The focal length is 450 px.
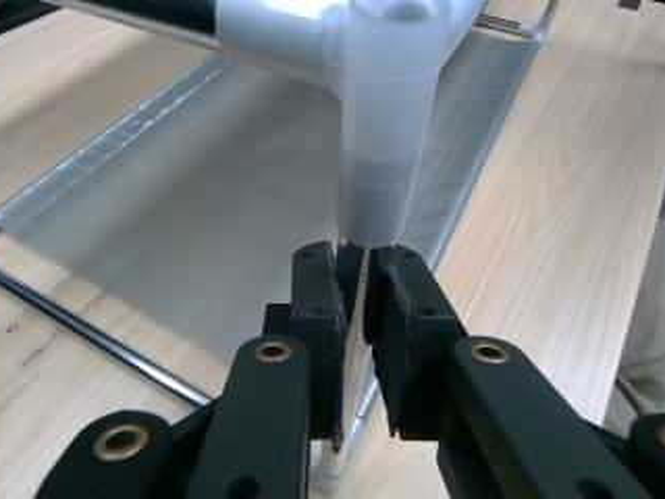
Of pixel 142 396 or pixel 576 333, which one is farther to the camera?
pixel 576 333

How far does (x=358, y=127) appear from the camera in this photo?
0.244 feet

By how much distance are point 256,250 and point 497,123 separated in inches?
9.29

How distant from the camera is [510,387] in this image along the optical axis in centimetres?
6.4

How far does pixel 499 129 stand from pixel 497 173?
5.5 cm

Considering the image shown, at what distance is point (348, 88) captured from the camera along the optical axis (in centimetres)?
7.2

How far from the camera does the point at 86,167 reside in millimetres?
330

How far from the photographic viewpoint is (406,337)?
3.04 inches

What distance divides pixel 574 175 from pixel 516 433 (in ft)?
1.129

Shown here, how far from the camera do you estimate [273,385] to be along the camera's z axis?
0.207 ft

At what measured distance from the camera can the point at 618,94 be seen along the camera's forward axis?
421mm

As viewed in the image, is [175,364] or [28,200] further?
[28,200]

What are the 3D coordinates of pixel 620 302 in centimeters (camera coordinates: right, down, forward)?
(17.5, 3.2, 28.0)

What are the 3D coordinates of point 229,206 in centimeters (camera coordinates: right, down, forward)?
(-7.2, -3.0, 31.3)

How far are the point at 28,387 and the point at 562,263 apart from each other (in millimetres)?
321

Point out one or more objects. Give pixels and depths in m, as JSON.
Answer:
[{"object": "white corner connector", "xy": [387, 107], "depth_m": 0.071}]

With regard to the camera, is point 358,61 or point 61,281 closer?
point 358,61

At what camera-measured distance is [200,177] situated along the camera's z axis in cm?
32.9
